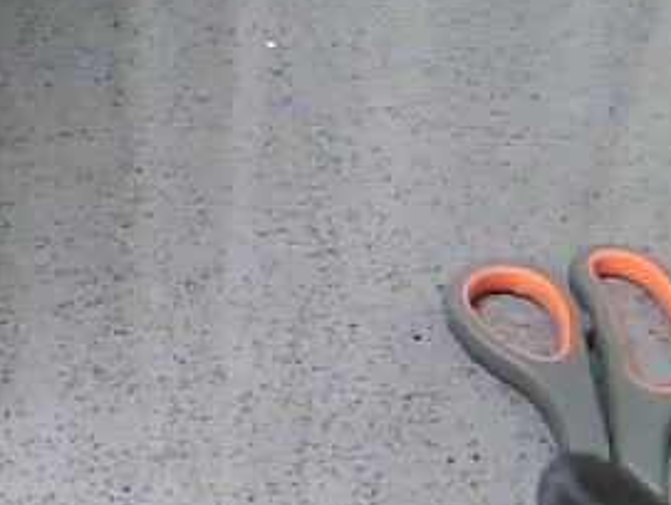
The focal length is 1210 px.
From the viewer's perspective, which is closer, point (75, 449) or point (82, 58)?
point (75, 449)

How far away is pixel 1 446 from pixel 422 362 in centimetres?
13.2

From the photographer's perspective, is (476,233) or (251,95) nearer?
(476,233)

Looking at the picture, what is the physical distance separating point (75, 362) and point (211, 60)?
0.602 ft

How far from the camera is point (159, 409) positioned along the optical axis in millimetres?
359

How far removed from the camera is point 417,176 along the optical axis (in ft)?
1.50

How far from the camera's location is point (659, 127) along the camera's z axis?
49.5cm

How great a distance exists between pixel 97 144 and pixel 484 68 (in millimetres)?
168

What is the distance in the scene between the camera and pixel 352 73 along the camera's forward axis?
0.51m

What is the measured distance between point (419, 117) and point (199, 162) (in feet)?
0.30

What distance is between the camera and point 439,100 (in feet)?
1.63

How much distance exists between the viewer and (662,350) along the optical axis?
39.9 cm

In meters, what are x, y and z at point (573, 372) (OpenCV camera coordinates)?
(0.069, 0.035, 0.373)

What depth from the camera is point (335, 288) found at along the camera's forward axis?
1.338ft

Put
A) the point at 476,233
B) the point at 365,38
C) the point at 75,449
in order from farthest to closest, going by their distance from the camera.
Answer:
1. the point at 365,38
2. the point at 476,233
3. the point at 75,449

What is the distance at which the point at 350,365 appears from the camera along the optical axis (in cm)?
38.2

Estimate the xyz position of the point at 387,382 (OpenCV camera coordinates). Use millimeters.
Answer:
(15, 40, 378)

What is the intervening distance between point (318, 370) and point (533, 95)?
7.20 inches

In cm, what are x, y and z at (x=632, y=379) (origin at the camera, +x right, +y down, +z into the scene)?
(8.6, 3.7, 37.4)

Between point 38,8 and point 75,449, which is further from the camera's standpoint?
point 38,8

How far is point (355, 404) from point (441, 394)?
27 mm

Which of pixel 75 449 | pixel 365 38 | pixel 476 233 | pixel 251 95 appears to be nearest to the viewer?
pixel 75 449

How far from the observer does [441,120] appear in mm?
488
